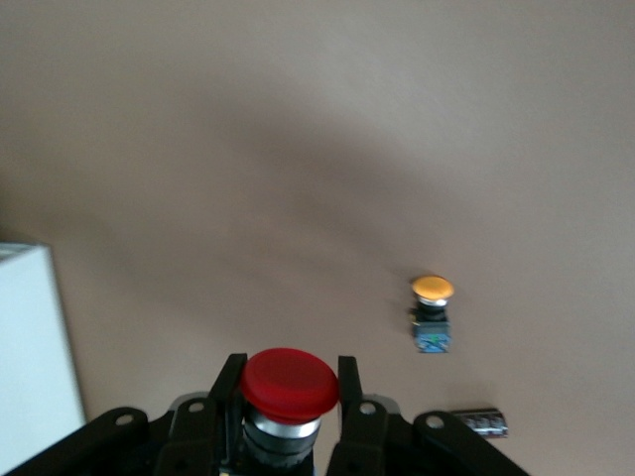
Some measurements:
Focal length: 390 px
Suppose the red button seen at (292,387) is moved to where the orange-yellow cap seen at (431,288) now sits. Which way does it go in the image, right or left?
right

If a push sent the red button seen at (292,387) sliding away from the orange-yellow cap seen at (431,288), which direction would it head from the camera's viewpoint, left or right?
left

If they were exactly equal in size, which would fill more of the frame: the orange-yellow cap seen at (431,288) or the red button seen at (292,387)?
the red button

